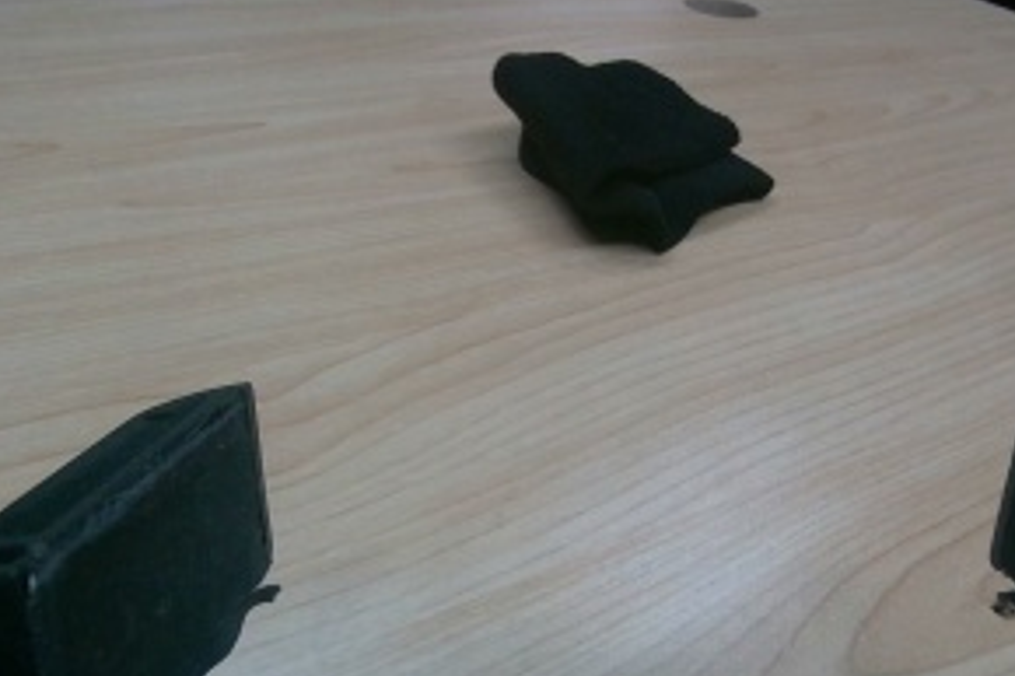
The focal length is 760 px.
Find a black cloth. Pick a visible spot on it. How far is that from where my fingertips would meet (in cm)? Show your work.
Where the fingertips would meet: pixel (624, 443), depth ≈ 11.4 cm
Black cloth: pixel (624, 141), depth ≈ 25.9 cm
Forward = object depth − fingertip depth = 25.9 − 11.4 = 14.5 cm
Right of the fingertips ≈ 1.2 cm
Down from the fingertips ≈ -9.3 cm
Straight-line distance = √(forward² + right² + down²) = √(14.5² + 1.2² + (-9.3)²) = 17.3 cm
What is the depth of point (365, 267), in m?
0.233
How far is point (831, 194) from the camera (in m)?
0.302
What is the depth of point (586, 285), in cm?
23.7
